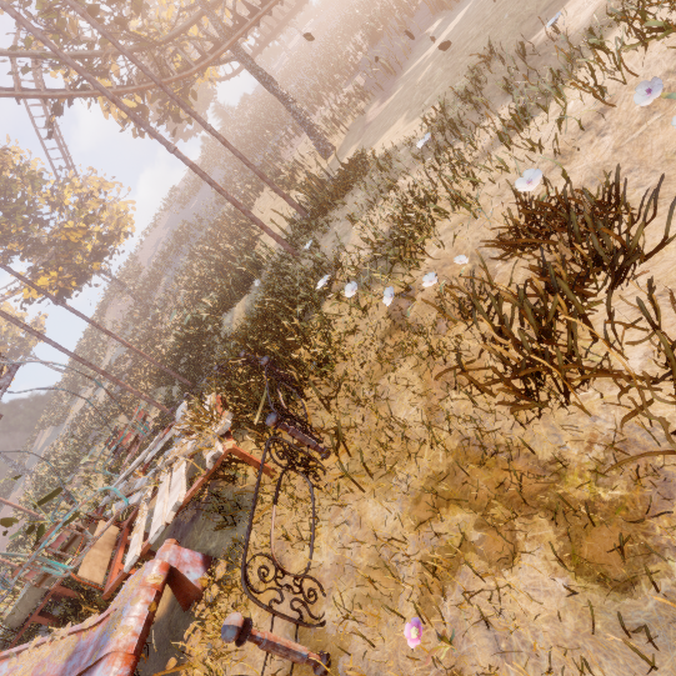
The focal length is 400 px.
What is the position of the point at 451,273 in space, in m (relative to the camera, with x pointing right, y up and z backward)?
(1.35, 0.76, -4.76)

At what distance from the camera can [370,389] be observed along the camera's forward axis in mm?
4317

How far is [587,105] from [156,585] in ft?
21.9

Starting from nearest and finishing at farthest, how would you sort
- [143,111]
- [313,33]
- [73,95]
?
[73,95]
[143,111]
[313,33]

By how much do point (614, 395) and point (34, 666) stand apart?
248 inches

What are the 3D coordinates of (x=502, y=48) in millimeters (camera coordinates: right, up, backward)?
(3304, 5772, -8227)

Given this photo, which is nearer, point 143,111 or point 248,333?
point 248,333

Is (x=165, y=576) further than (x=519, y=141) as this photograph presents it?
No

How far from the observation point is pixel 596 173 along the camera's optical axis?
153 inches

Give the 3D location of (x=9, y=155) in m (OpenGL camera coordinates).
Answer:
(-22.18, 12.25, -27.96)

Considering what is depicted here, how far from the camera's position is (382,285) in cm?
557

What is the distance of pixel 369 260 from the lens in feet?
22.4

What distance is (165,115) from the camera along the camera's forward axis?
77.0ft

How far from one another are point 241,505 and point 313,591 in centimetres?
260

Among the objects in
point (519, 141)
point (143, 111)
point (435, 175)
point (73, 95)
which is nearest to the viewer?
point (519, 141)

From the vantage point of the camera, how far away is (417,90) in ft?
41.6

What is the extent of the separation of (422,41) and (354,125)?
473cm

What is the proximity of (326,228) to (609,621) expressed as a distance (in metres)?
9.07

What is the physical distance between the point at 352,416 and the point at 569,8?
7663 mm

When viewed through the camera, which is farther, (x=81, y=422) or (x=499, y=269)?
(x=81, y=422)

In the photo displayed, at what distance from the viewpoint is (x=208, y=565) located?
4.73 meters

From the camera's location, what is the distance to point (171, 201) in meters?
64.7

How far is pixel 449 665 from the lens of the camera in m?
1.96
